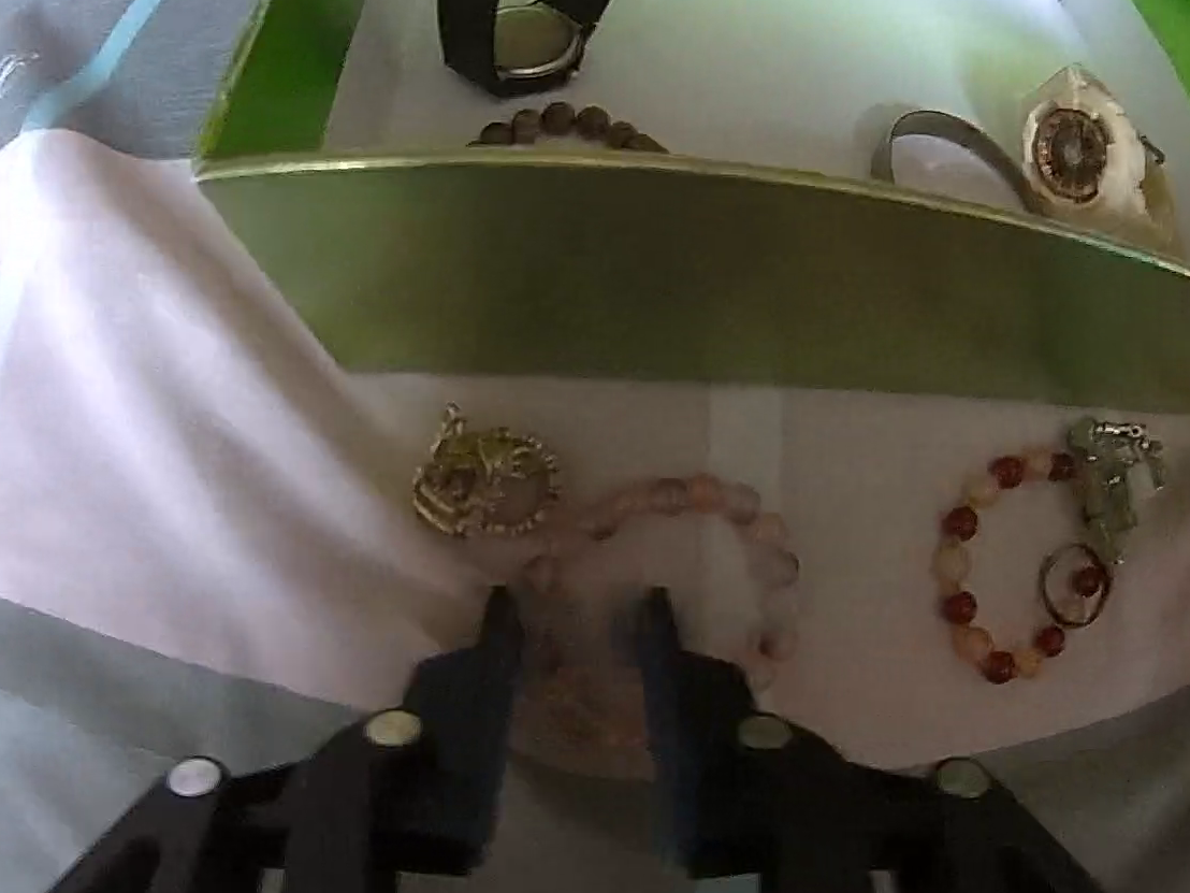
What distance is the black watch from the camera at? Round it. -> I'd estimate 15 cm.
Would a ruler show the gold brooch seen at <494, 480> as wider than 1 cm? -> yep
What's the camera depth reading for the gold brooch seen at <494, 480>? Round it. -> It's 13 cm away.
